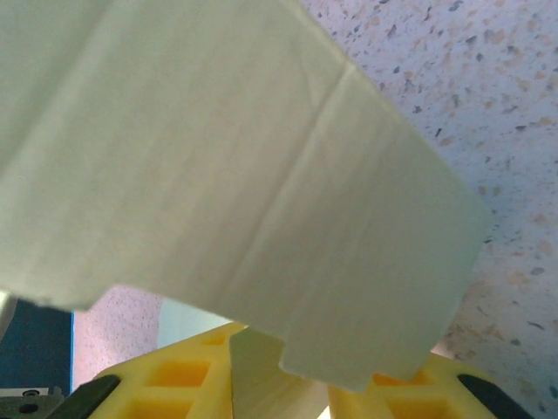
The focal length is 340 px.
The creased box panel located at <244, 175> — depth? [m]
0.046 m
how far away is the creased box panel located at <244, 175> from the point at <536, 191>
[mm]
71 mm
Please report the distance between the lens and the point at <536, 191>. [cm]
7.8 cm
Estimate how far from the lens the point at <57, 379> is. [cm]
58.7 cm
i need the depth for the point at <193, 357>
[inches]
2.8 in
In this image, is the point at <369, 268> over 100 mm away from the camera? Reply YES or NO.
NO
